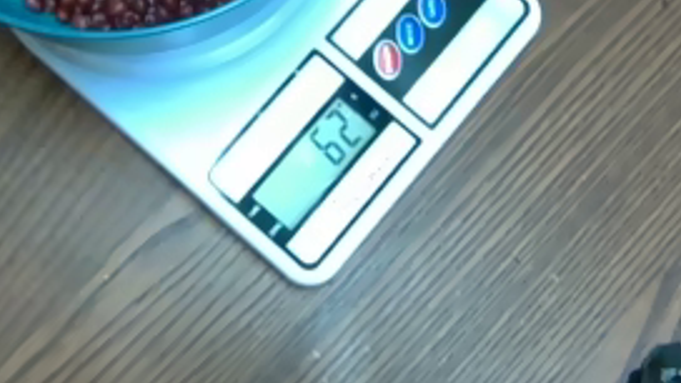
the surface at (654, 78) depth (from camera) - 35.1 centimetres
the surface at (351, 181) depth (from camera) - 31.6 centimetres
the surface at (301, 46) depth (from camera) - 31.7 centimetres
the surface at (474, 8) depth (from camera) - 33.1 centimetres
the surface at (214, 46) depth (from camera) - 29.8 centimetres
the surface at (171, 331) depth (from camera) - 31.7 centimetres
